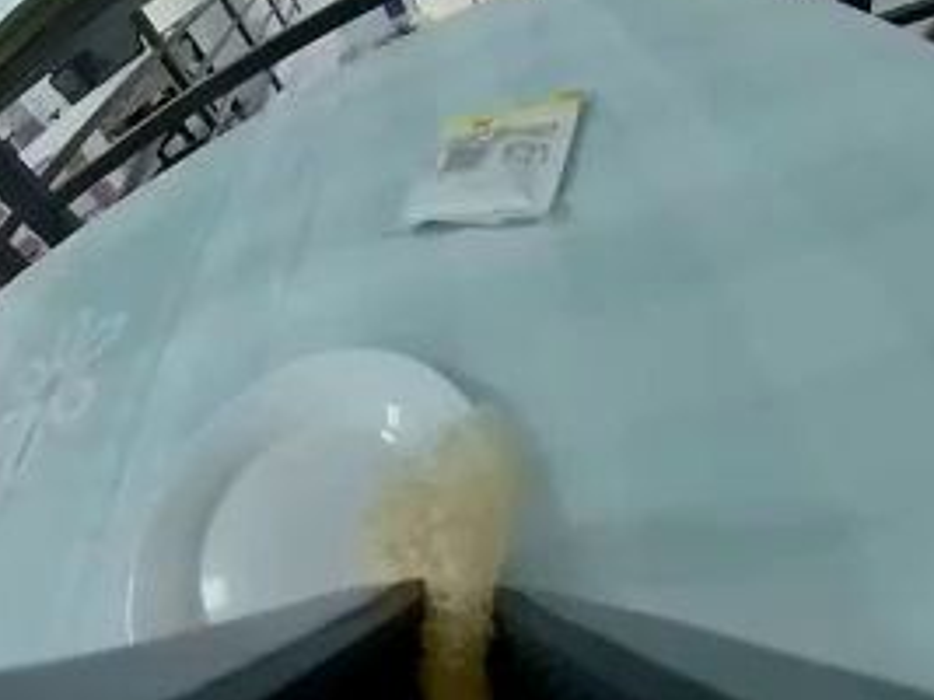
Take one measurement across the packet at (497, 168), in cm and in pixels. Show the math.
Physical size ≈ 8.8 cm
Edges: (410, 190), (570, 151)
Apparent size = √((570 - 410)² + (190 - 151)²) = 165 px
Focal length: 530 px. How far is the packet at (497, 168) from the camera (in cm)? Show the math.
Depth = focal length · physical size / apparent size = 530 · 8.8 / 165 = 28.3 cm
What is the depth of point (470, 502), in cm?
11.3
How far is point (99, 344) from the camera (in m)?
0.343
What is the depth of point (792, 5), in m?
0.278
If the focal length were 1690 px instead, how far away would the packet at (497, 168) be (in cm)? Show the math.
Depth = focal length · physical size / apparent size = 1690 · 8.8 / 165 = 90.1 cm
